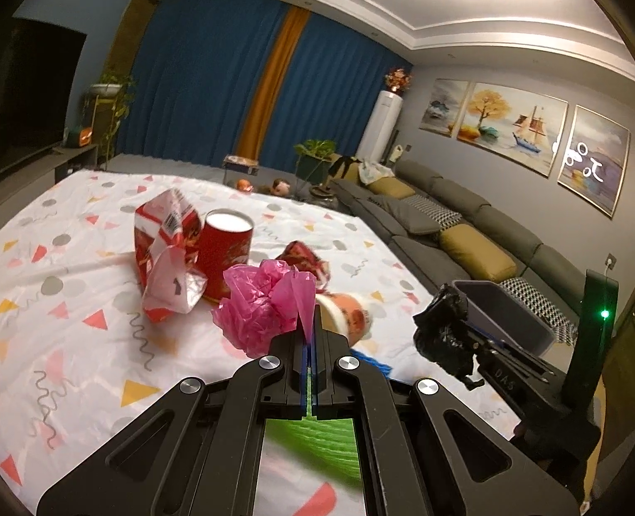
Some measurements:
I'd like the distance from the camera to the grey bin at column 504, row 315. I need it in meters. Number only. 0.473
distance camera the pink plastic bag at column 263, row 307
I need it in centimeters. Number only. 13.7
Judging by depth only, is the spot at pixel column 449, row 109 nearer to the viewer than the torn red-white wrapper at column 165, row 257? No.
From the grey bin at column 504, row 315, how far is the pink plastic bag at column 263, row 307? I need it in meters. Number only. 0.593
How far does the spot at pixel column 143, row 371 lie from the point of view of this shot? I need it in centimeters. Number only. 15.3
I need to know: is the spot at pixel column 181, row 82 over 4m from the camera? No.
